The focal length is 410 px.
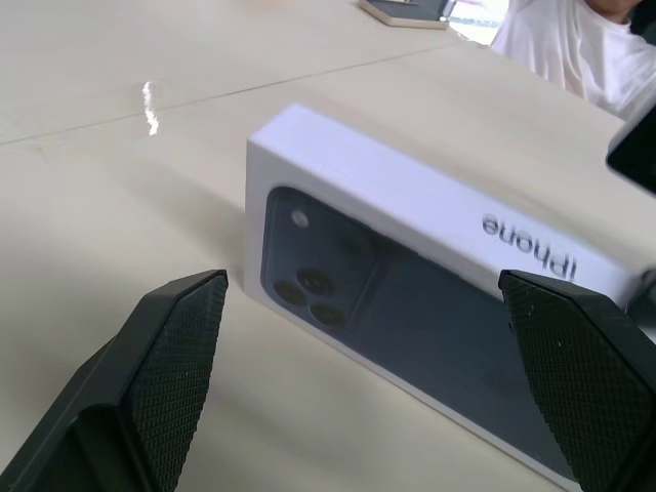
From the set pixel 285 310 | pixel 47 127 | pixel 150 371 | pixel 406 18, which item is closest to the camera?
pixel 150 371

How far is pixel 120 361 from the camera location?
62 millimetres

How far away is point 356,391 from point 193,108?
0.220m

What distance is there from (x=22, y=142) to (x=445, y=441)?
10.03 inches

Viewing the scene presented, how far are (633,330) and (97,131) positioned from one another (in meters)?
0.265

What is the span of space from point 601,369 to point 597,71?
1125 mm

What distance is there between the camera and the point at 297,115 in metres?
0.147

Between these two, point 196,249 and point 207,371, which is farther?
point 196,249

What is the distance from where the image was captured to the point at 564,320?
7.6 cm

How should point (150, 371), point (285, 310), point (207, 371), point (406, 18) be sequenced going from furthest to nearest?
1. point (406, 18)
2. point (285, 310)
3. point (207, 371)
4. point (150, 371)

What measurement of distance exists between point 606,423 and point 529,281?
0.034 m

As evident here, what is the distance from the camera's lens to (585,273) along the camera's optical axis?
121mm

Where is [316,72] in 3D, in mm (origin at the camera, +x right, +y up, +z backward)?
(-12, 168, -384)

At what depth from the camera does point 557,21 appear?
0.925 metres

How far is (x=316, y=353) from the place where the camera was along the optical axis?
0.174 m

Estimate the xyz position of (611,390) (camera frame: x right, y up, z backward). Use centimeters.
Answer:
(4.5, -2.3, -6.3)

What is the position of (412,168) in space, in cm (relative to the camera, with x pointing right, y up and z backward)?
(2.9, 2.7, -14.1)

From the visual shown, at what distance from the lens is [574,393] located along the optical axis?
2.84 inches

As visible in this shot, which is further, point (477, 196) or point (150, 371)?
point (477, 196)

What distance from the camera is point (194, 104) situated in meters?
0.283

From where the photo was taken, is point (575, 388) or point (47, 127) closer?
point (575, 388)

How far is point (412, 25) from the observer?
61.0cm

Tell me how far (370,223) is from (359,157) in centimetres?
2.5
